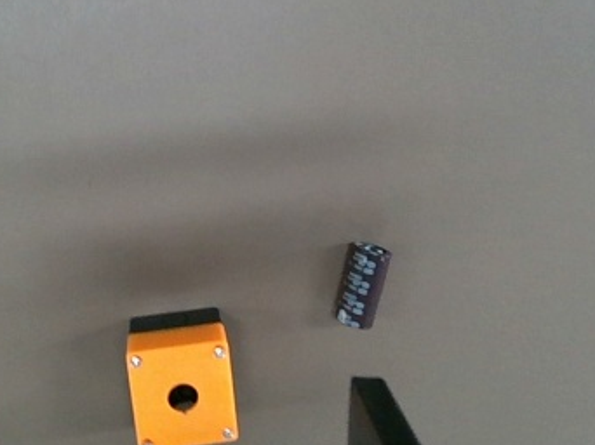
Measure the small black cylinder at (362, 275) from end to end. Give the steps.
True span ~ 6.7 cm
Opposite edges: (350, 327), (371, 243)
Span in the image = sqrt((371 - 350)**2 + (327 - 243)**2) = 87 px
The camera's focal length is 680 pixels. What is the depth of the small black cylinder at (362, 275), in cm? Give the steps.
Distance from the camera = focal length * true span / span in the image = 680 * 6.7 / 87 = 52.4 cm
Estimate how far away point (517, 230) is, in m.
0.54
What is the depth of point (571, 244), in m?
0.55
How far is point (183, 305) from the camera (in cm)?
53.2
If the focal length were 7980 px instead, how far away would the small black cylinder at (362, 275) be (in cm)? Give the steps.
Distance from the camera = focal length * true span / span in the image = 7980 * 6.7 / 87 = 614.6 cm
